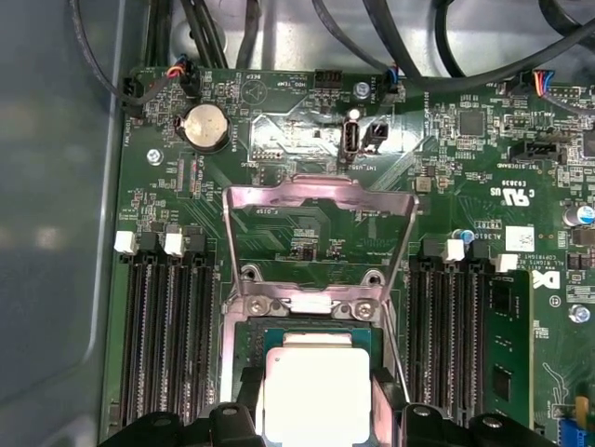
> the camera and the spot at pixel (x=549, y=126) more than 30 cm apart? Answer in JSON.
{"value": false}
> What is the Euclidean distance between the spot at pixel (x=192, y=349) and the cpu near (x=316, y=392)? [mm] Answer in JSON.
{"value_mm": 57}
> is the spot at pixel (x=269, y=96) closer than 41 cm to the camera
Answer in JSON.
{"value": true}
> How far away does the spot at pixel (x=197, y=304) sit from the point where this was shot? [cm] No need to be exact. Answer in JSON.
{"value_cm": 16}
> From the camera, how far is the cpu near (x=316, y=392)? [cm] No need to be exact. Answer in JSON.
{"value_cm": 15}
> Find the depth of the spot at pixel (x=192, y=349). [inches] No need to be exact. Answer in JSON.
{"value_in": 6}
